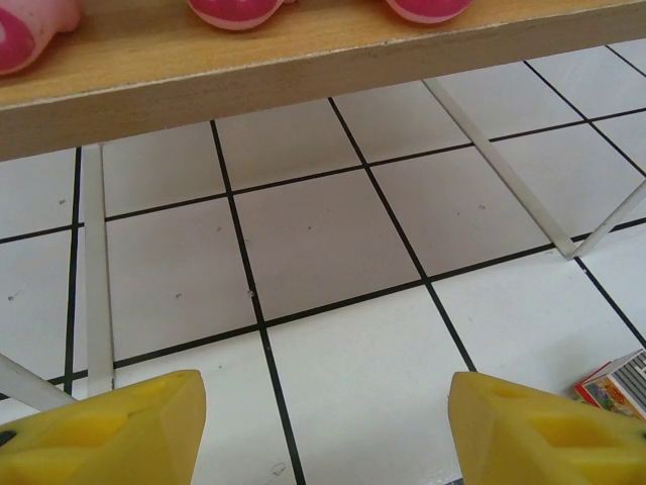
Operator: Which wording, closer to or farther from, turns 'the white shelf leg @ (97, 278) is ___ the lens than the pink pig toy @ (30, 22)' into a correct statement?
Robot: farther from
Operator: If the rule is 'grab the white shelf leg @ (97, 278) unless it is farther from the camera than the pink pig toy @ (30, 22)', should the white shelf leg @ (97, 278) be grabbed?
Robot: no
